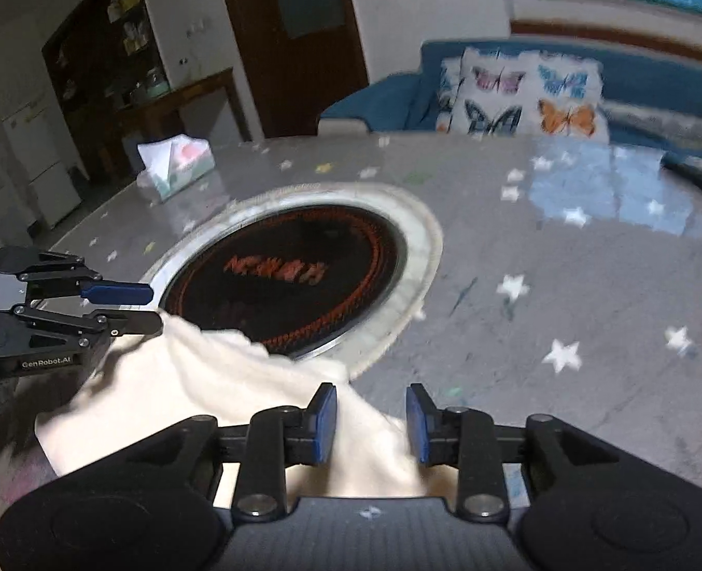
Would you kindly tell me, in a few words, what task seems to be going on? Handling or folding a cloth
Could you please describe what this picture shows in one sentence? Two robotic grippers are at a grey, star-patterned table with a cream-coloured cloth, a dark round panel and a tissue box on it, while a blue sofa with a butterfly-print cushion stands in the background.
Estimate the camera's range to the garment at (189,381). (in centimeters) 20.8 centimeters
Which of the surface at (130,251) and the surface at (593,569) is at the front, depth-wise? the surface at (593,569)
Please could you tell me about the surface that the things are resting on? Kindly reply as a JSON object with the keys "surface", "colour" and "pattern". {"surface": "table", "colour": "grey", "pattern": "white stars"}
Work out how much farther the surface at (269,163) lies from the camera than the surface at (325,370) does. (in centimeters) 38.1 centimeters
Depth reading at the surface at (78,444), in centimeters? 19.0 centimeters
